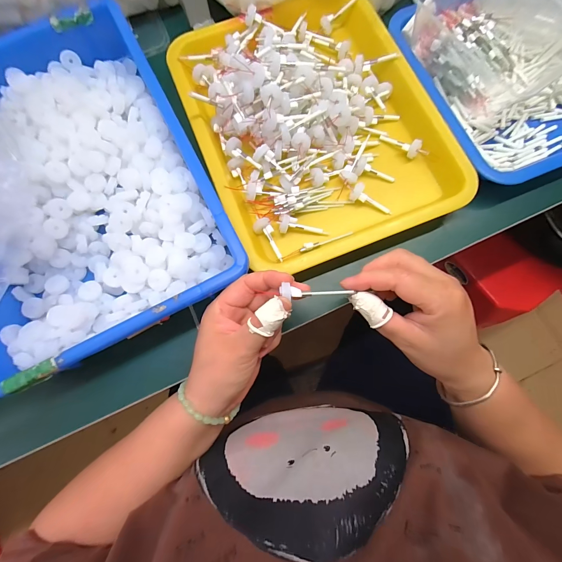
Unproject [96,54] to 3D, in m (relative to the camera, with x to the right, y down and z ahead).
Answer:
(-0.228, -0.280, 0.358)

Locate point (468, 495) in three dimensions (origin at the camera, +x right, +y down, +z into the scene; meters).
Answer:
(0.143, 0.163, 0.220)

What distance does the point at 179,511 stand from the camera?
0.219 meters

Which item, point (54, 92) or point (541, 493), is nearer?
point (541, 493)

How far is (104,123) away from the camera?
31.3 centimetres

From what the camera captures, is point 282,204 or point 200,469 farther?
point 282,204

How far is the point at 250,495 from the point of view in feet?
0.759

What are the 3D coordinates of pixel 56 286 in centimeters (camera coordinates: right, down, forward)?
(-23.4, 0.5, 30.2)

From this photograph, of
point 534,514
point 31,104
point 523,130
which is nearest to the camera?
point 534,514

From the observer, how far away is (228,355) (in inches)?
9.22

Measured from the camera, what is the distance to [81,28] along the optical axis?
1.102 ft

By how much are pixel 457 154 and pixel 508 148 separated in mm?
80

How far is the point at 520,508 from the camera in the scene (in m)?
0.209

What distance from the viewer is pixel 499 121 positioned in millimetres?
348

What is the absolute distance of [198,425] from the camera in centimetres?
24.8

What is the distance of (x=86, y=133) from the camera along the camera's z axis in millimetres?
307

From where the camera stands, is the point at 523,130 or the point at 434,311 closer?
the point at 434,311

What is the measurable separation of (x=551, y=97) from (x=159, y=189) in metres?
0.477

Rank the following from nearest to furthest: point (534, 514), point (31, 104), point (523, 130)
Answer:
point (534, 514) < point (31, 104) < point (523, 130)

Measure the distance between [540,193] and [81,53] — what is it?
0.567 m

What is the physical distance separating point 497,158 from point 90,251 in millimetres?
467

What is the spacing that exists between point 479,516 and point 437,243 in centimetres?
24.4

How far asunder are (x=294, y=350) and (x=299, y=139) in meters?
0.781
